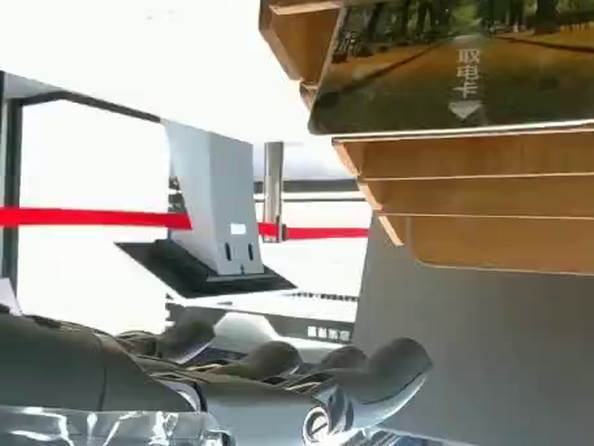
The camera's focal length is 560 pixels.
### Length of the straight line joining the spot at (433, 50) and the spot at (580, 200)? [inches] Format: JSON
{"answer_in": 4.2}

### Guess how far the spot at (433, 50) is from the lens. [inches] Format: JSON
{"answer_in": 4.1}

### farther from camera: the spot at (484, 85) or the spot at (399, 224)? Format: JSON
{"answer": "spot at (399, 224)"}

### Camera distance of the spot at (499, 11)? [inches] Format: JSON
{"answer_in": 4.1}

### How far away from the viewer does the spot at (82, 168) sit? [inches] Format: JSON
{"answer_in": 125.2}

